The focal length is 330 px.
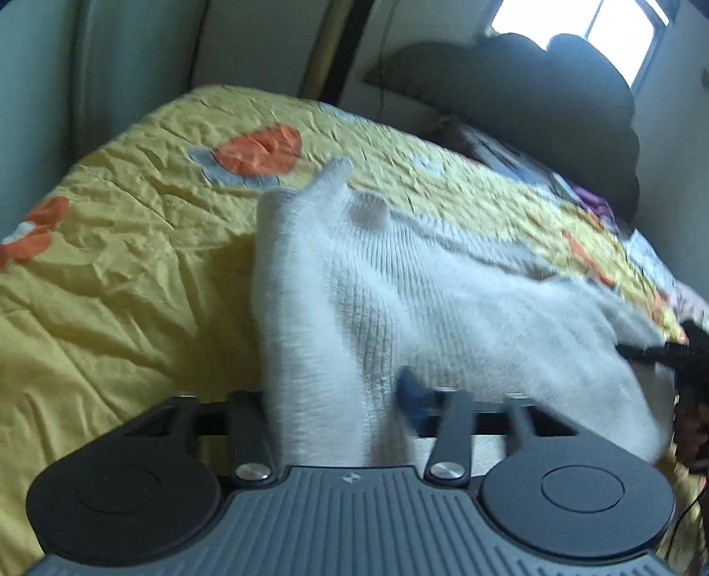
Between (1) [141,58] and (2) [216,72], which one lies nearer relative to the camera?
(1) [141,58]

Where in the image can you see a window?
[581, 26]

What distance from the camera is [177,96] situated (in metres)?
1.048

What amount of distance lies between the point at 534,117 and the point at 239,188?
65.60 inches

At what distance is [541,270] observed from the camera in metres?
0.330

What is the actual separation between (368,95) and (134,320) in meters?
1.361

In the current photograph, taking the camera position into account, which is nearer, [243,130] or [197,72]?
[243,130]

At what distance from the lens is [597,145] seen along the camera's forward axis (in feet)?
4.599

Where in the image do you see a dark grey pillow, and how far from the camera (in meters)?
[531, 110], 1.288 meters

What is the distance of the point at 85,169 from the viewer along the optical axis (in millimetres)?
221

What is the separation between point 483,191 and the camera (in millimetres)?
544

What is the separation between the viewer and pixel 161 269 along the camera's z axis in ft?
0.588

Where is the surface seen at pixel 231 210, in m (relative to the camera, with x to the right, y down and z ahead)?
(-0.095, -0.067, 0.248)

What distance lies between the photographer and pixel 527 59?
1093mm

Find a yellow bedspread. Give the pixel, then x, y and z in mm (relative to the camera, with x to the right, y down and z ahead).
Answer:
(132, 265), at (-133, -18, 171)

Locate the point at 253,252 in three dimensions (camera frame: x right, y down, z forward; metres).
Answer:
(-0.067, -0.029, 0.222)

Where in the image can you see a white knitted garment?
(399, 283)

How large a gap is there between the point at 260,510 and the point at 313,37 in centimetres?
146.1

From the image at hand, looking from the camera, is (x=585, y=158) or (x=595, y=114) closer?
(x=595, y=114)

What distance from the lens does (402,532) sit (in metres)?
0.043

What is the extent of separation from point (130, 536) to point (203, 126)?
1.394 ft
